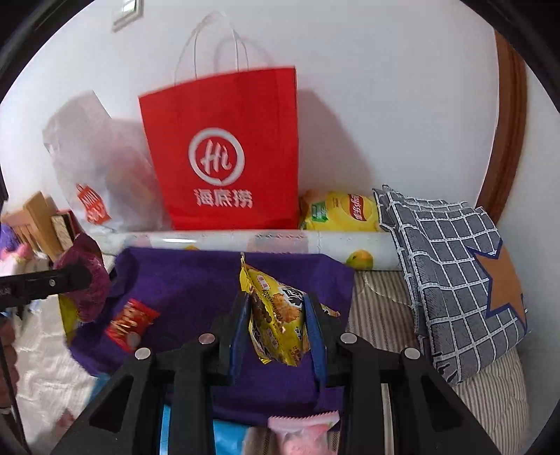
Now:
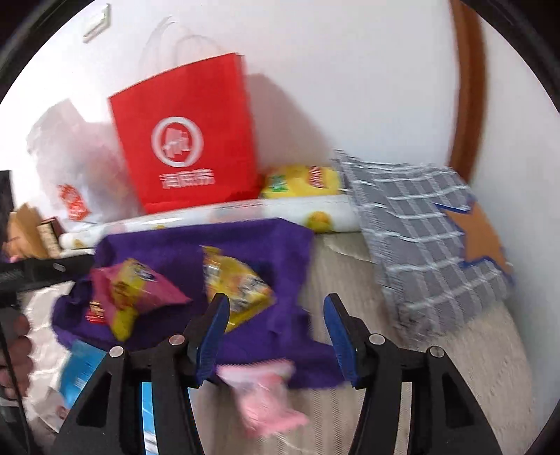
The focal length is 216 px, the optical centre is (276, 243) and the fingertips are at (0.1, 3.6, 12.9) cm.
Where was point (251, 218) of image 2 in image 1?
[292, 250]
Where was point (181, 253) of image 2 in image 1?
[213, 278]
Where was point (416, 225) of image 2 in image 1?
[449, 270]
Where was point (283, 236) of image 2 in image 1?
[324, 273]
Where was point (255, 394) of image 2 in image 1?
[301, 439]
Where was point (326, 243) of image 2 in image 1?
[366, 281]
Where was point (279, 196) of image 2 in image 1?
[321, 228]
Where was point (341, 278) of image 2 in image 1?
[380, 321]
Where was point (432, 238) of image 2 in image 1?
[462, 285]
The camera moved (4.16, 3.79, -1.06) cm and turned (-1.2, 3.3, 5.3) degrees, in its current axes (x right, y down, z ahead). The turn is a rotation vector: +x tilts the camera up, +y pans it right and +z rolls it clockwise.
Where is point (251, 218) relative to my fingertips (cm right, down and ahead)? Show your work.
Same point in image 1: (292, 250)
Lens distortion: small
Corrected for the turn = (292, 250) rotated by (1.2, -3.3, -5.3) degrees = (280, 245)
Parallax in x = 280 - 251 = 29 px
Pixels from centre = 280 - 276 = 4 px
Depth = (focal length × move right - pixels from centre × move ahead) / parallax = (216 × 4.16 - 4 × (-1.06)) / 29 = (898.56 - (-4.24)) / 29 = 902.8 / 29 = 31.1 cm
Right of the camera = (x - centre x) × depth / focal length = (251 - 276) × 31.1 / 216 = -3.6 cm
Down from the camera = (y - centre y) × depth / focal length = (218 - 243) × 31.1 / 216 = -3.6 cm
From the fingertips = (right, down, depth) - fingertips = (-3.6, -3.6, 31.1) - (0.1, 3.6, 12.9) = (-3.7, -7.2, 18.2) cm
Would the fingertips close on that exact spot? no
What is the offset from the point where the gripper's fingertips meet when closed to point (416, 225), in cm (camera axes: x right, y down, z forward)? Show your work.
Same point in image 1: (449, 270)
Lens distortion: too large to triangulate
Estimated depth ≈ 25.9 cm
Right of the camera ≈ 19.9 cm
Down from the camera ≈ -2.6 cm
From the fingertips = (right, down, depth) - fingertips = (19.9, -2.6, 25.9) - (0.1, 3.6, 12.9) = (19.8, -6.2, 13.0) cm
Would the fingertips close on that exact spot? no
